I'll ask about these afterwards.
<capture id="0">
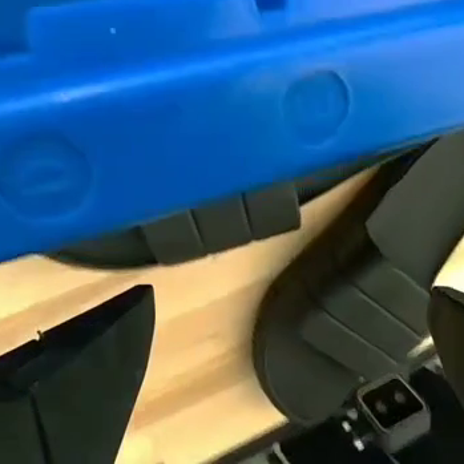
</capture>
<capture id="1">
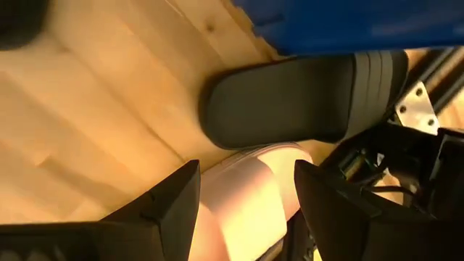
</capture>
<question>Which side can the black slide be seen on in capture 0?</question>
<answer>right</answer>
